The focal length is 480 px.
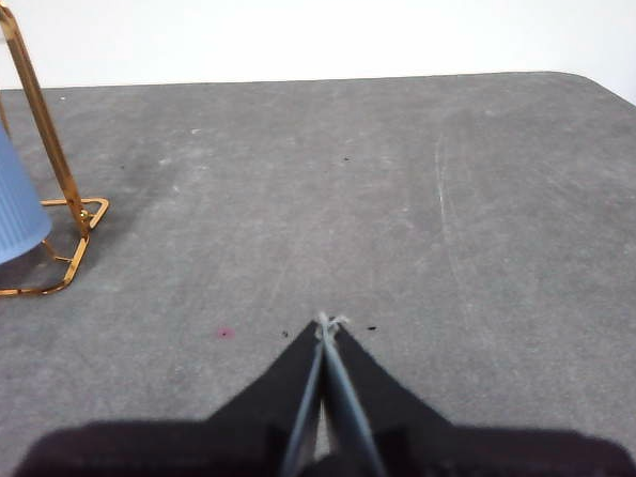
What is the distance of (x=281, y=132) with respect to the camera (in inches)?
21.65

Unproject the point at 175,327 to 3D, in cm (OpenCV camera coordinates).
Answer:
(-8.6, 5.4, 29.5)

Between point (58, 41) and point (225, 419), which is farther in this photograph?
point (58, 41)

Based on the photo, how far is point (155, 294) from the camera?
32.1 cm

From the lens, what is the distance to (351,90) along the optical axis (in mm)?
676

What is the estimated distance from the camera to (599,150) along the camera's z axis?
49.0cm

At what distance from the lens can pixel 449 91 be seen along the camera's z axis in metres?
0.66

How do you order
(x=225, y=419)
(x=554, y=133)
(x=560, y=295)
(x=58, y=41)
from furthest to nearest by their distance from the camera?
(x=58, y=41) > (x=554, y=133) > (x=560, y=295) > (x=225, y=419)

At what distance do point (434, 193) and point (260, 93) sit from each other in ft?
1.13

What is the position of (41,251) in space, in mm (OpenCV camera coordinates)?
(-205, 10, 365)

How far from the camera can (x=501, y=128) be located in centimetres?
54.6

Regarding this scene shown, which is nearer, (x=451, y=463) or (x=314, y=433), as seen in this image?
(x=451, y=463)

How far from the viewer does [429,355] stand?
0.27 meters

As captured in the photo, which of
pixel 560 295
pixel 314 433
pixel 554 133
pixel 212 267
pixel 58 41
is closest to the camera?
pixel 314 433

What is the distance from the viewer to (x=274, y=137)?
538 mm

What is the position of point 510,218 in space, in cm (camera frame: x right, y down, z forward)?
(15.6, -1.6, 38.8)

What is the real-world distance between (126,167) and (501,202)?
13.99 inches

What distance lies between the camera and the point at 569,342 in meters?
0.28

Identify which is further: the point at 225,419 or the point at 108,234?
the point at 108,234

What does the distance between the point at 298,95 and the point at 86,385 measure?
494 mm

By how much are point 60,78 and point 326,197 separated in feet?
1.69

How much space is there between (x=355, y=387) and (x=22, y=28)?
78.1 centimetres

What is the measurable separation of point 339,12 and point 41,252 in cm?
51.4
